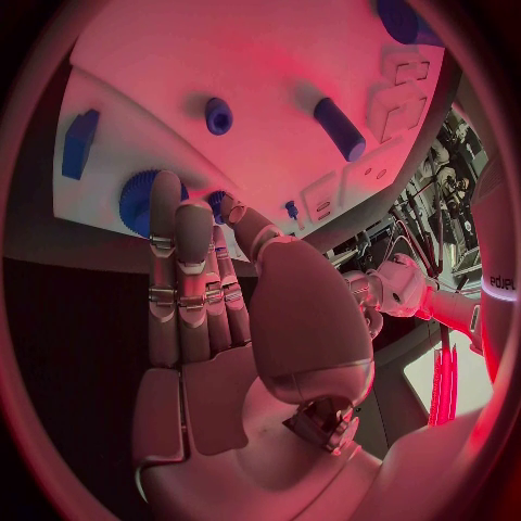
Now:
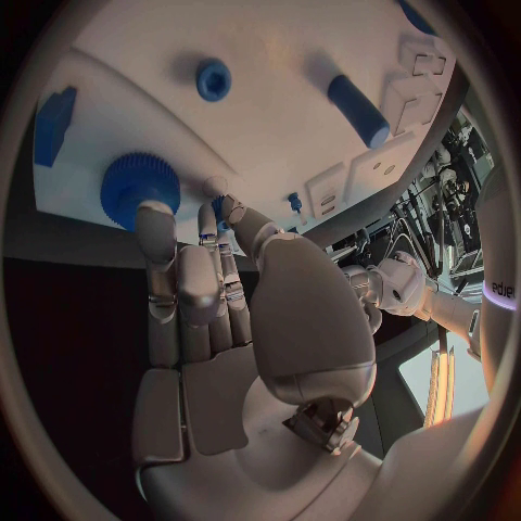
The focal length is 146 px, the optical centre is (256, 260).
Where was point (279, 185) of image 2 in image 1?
[277, 195]
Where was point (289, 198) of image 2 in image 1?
[286, 205]
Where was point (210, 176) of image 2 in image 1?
[215, 190]
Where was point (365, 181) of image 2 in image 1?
[358, 187]
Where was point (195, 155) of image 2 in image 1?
[203, 173]
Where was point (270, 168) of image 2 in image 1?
[268, 181]
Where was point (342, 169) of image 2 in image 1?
[334, 177]
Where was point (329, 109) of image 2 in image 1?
[316, 127]
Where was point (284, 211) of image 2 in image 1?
[282, 218]
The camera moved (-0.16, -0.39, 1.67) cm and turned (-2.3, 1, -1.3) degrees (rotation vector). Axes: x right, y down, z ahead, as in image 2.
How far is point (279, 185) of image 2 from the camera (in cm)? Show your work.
Same point in image 1: (277, 195)
Lens distortion: too large to triangulate
Estimated depth ~ 14.4 cm
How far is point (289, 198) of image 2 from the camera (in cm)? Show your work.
Same point in image 1: (286, 205)
Lens distortion: too large to triangulate
Estimated depth ~ 17.2 cm
